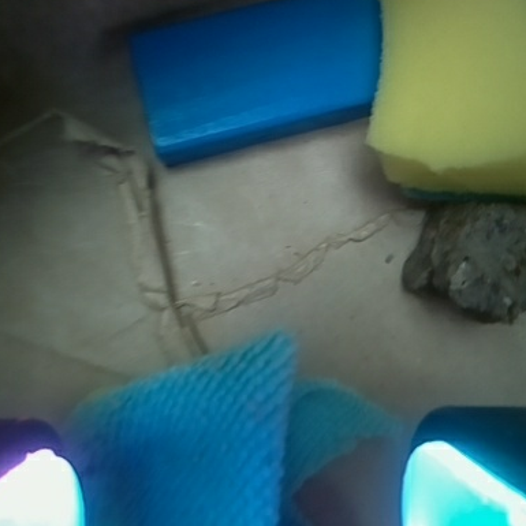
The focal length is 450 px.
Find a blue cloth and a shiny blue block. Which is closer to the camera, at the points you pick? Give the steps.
Blue cloth: at (205, 472), depth ≈ 8.0 cm
Shiny blue block: at (256, 66), depth ≈ 10.6 cm
Compare the depths: 8.0 < 10.6
Answer: blue cloth
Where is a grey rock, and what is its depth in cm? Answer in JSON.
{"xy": [487, 258], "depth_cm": 9.6}
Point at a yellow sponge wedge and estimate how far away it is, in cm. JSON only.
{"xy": [492, 88], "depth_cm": 7.8}
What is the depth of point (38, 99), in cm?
11.8
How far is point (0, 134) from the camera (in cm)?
12.0
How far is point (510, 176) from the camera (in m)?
0.08
